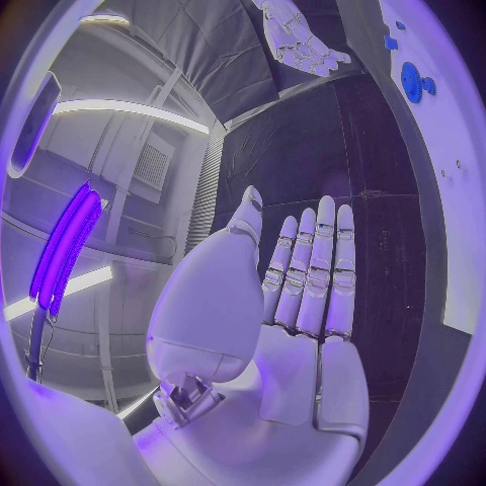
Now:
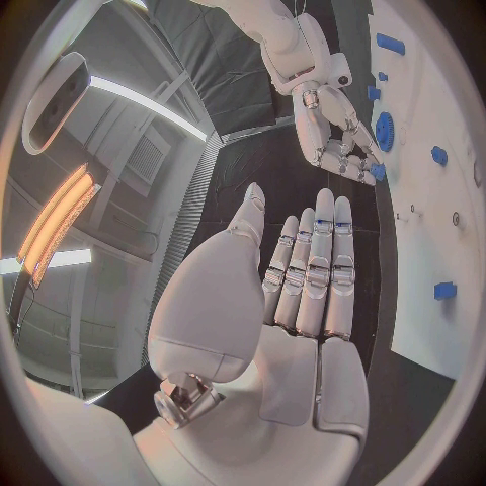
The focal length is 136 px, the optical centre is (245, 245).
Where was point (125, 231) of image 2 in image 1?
[141, 240]
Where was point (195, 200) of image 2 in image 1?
[207, 195]
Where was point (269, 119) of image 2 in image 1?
[272, 95]
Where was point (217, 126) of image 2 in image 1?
[218, 114]
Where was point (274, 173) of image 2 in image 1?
[286, 149]
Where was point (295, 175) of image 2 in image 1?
[308, 147]
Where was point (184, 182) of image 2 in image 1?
[194, 179]
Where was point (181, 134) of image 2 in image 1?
[183, 133]
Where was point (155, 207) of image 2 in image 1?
[168, 210]
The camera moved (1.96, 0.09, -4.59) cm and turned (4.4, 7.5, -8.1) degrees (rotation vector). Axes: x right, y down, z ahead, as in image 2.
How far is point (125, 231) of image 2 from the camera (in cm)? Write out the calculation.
Same point in image 1: (141, 240)
Lens distortion: too large to triangulate
Estimated depth ≈ 143.9 cm
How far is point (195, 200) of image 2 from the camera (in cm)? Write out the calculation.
Same point in image 1: (207, 195)
Lens distortion: too large to triangulate
Estimated depth ≈ 149.7 cm
